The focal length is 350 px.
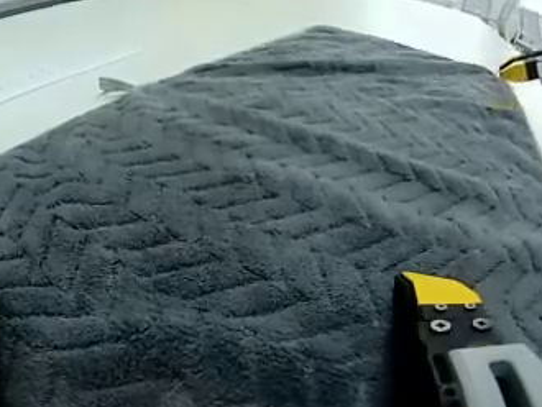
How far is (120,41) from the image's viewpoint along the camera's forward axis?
37.2 cm

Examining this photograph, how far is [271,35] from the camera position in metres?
0.431

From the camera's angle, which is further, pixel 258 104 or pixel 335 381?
pixel 258 104

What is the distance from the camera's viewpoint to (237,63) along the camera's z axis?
30.2 centimetres

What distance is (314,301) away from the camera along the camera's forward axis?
0.388ft

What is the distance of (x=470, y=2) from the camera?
12.463 feet

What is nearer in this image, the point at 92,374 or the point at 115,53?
the point at 92,374

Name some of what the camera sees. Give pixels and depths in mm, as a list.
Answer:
- dark grey towel (234, 212): 149 mm
- thin pale strip (4, 89): 236 mm

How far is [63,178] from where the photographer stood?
0.150 m

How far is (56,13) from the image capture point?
1.866 feet

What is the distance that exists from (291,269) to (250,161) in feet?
0.236

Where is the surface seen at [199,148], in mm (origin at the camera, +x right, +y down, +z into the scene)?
(-39, -30, 184)

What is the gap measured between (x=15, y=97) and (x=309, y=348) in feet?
0.939

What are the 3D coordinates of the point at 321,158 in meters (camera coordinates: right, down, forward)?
(0.028, -0.024, 0.190)

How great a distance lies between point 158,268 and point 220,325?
0.033 meters

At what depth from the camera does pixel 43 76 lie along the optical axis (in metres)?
0.265

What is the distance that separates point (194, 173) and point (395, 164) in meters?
0.112

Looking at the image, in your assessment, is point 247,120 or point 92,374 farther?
point 247,120
